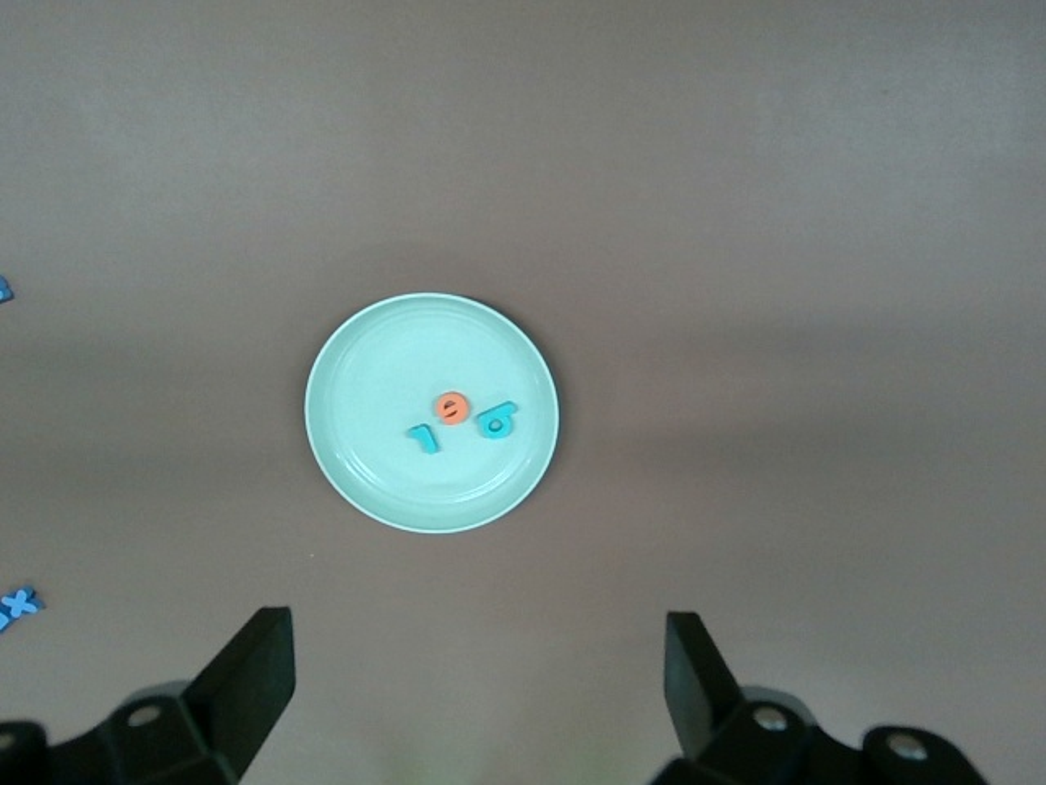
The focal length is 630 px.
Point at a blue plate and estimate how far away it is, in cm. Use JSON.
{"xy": [433, 408], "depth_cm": 51.6}
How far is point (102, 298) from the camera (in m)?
0.493
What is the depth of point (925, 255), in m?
0.494
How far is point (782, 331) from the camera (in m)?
0.509
